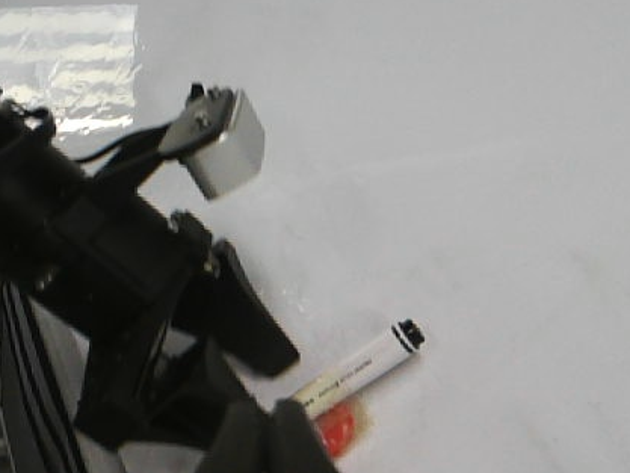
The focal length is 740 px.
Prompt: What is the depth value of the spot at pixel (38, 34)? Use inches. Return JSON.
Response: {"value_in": 25.8}

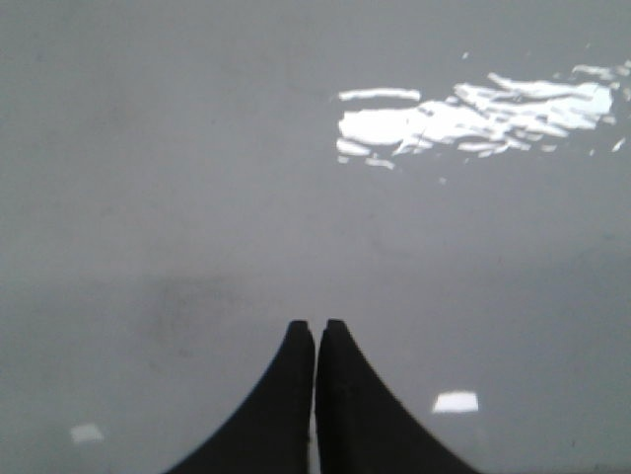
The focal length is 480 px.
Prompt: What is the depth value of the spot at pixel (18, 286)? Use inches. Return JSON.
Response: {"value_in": 8.9}

